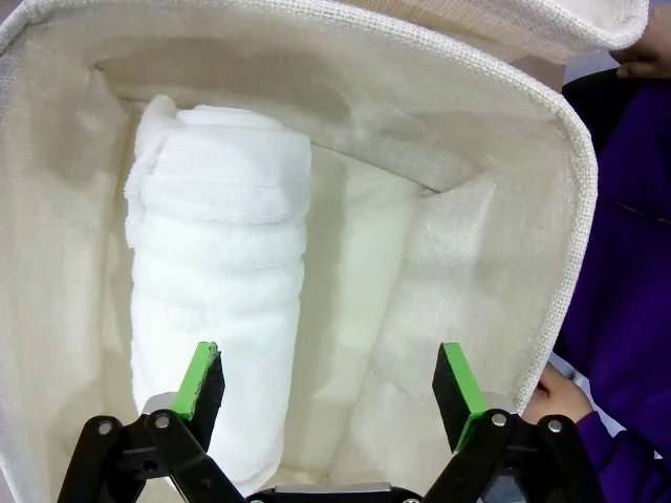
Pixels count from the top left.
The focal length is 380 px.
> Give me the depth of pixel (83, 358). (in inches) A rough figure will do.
8 inches.
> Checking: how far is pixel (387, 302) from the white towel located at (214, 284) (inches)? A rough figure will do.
5 inches.
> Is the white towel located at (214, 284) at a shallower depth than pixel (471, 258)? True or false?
True.
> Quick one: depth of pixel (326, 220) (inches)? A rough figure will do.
8 inches.
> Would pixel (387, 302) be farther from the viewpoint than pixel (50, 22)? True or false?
True.
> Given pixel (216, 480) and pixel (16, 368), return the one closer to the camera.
Pixel (216, 480).
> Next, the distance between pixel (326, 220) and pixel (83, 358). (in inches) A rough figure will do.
7 inches.
